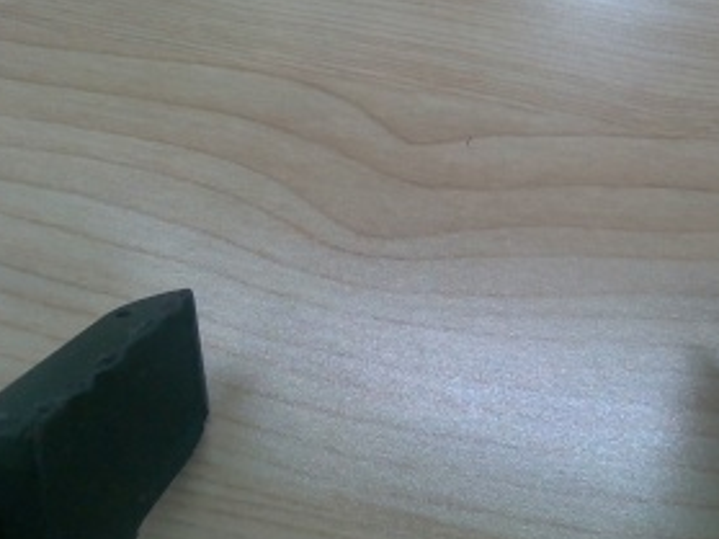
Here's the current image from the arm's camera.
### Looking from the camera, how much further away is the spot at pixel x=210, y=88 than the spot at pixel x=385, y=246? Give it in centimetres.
~2.4 centimeters

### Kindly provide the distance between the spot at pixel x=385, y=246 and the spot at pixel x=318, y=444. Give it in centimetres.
~4.0 centimeters

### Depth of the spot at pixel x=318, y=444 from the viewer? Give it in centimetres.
~9.6 centimeters

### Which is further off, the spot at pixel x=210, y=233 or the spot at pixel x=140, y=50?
The spot at pixel x=140, y=50

